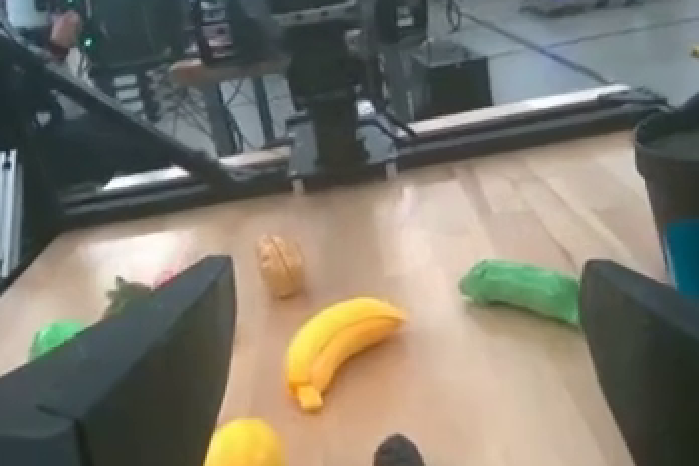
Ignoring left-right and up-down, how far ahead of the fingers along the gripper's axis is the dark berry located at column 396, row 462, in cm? 16 cm
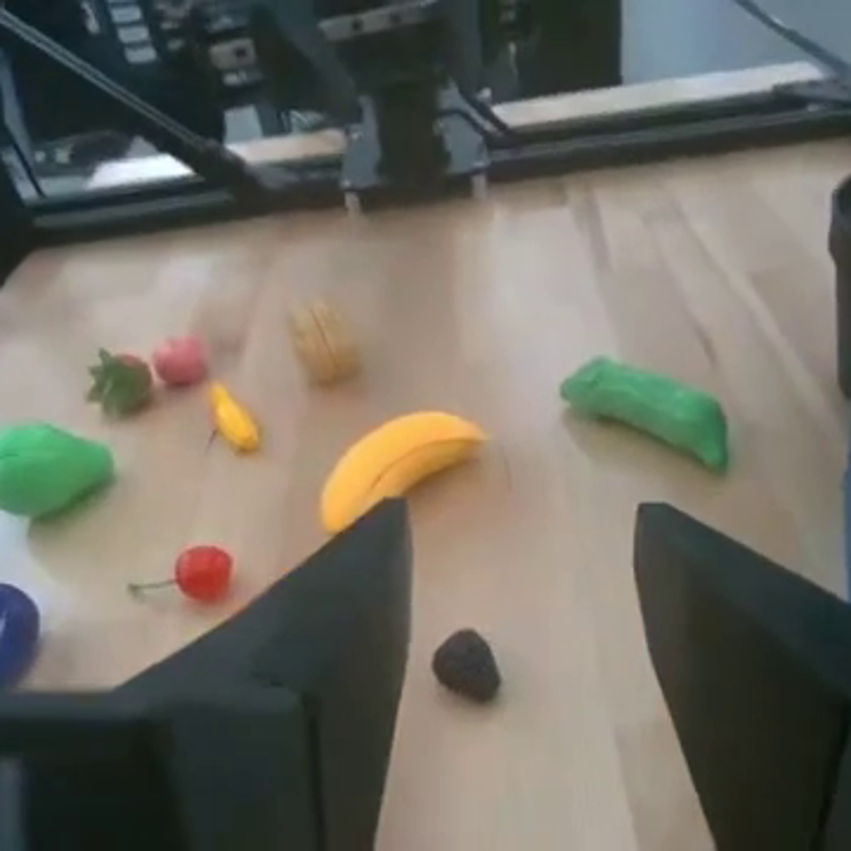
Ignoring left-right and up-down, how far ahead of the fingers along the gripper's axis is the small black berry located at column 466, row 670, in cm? 14 cm
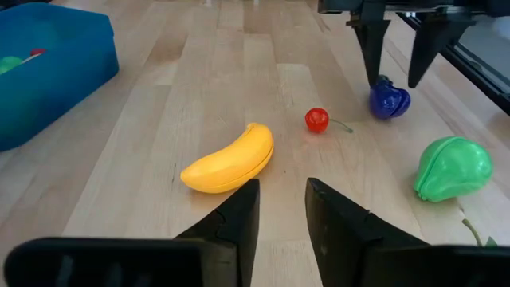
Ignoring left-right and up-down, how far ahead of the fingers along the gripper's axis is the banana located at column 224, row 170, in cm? 9 cm
